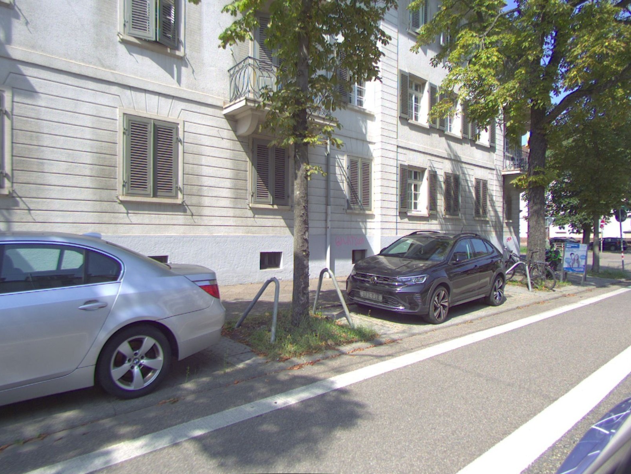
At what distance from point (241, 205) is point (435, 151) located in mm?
9080

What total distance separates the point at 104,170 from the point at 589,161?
60.3ft

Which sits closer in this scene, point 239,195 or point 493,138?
point 239,195

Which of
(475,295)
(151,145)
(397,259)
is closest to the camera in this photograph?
(397,259)

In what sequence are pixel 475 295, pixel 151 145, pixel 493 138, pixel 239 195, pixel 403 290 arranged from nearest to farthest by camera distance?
pixel 403 290
pixel 475 295
pixel 151 145
pixel 239 195
pixel 493 138

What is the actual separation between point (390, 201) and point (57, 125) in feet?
33.2

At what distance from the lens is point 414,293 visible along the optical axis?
6.51 m

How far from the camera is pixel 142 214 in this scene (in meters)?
8.44

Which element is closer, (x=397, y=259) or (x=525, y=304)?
(x=397, y=259)

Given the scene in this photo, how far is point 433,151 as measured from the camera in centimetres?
1568

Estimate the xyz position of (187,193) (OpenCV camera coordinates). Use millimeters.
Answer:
(-3056, -1001, 9126)

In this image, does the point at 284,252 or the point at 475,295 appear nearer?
the point at 475,295

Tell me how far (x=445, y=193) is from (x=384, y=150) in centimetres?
409

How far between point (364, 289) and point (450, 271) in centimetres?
153

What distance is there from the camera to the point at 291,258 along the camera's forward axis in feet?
36.8

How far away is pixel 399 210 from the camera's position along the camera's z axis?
14.3 metres

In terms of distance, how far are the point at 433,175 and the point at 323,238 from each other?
6036mm

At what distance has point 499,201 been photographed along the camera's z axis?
19.5 metres

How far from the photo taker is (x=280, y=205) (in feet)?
35.8

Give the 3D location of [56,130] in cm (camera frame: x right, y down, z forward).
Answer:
(-504, -200, 732)

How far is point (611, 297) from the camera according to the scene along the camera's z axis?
1010cm

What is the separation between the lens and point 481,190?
18310 mm

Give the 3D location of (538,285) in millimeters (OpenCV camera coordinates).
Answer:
(6207, 1292, 11394)
